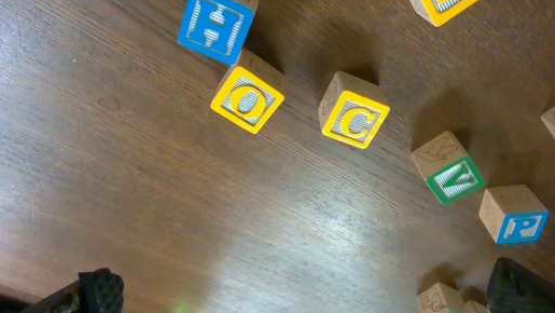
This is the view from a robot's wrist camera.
For the blue-faced cube at (513, 214) and the green-faced cube at (441, 305), which is closer to the gripper's fingertips?
Answer: blue-faced cube
On which side of the wooden cube at (448, 171) does the gripper appear in the picture, right or left?
Answer: left
If the green-faced cube at (441, 305) were pushed to the wooden cube at (448, 171), would it move closer to the viewer or farther from the viewer?
Answer: closer
The direction from the green-faced cube at (441, 305) to the wooden cube at (448, 171) in the image: down or up?
Answer: up
